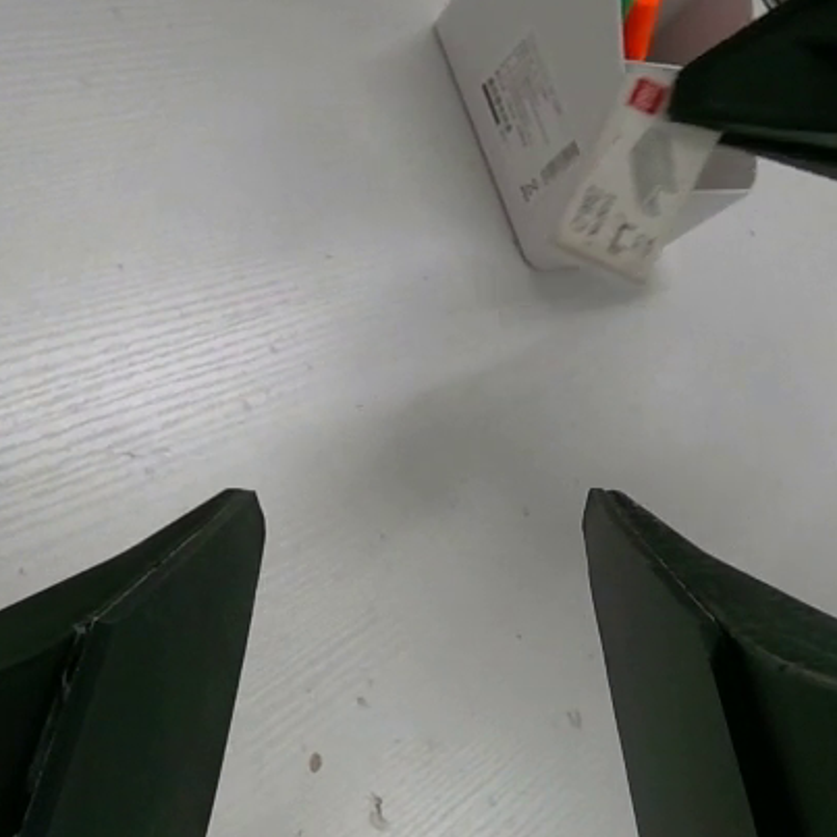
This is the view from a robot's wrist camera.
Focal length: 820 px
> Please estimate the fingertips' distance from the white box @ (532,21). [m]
0.276
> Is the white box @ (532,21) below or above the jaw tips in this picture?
above
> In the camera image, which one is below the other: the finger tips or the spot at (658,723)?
the spot at (658,723)
